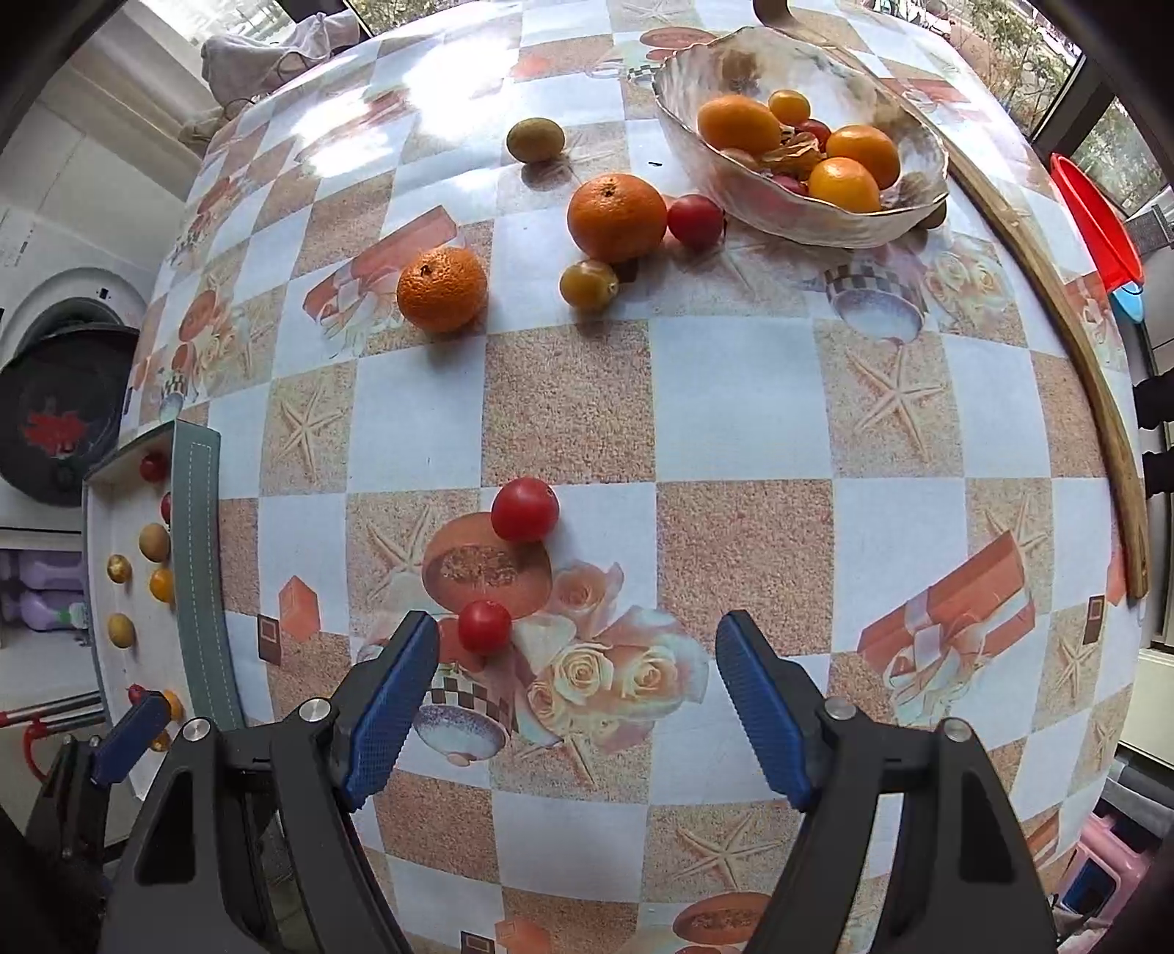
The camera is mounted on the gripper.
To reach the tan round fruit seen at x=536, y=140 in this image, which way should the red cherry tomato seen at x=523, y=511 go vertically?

up

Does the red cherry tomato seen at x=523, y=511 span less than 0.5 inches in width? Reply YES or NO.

NO

